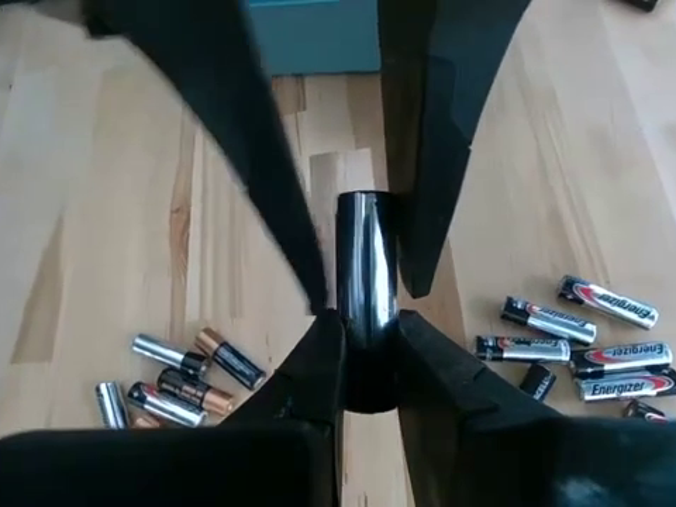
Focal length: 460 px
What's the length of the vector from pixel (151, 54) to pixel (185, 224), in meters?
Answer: Roughly 0.264 m.
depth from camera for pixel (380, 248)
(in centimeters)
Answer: Roughly 9.9 cm.
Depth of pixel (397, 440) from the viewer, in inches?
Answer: Roughly 10.1 in.
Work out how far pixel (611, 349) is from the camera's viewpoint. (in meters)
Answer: Roughly 0.250 m.
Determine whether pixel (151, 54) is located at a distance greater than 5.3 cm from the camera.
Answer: Yes.
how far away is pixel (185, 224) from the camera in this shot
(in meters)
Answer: Roughly 0.321 m.
